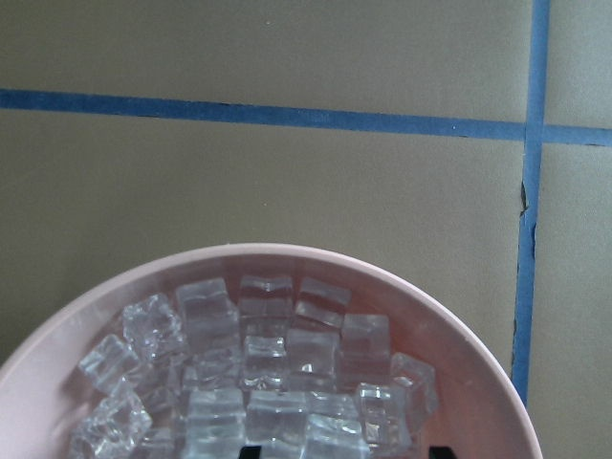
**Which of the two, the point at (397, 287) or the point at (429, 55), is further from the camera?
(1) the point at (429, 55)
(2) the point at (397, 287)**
1

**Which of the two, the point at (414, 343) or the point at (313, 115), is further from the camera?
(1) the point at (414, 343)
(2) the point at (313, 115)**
2

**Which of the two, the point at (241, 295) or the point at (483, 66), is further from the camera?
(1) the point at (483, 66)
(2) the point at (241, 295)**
1

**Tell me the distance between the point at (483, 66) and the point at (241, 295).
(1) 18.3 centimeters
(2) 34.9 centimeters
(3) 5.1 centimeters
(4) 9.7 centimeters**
1

